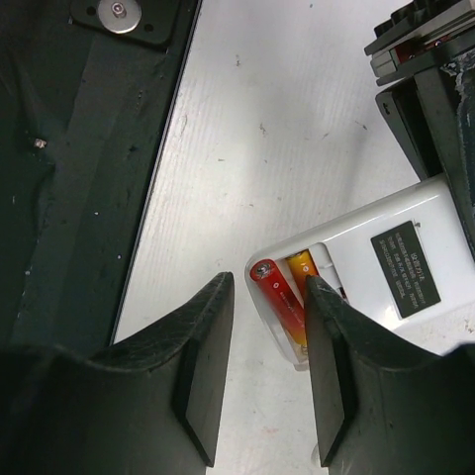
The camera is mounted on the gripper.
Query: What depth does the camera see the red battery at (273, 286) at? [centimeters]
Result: 15.2
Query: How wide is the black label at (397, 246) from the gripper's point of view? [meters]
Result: 0.017
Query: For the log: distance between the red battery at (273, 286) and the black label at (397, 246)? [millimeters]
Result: 51
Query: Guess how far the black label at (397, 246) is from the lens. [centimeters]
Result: 15.2
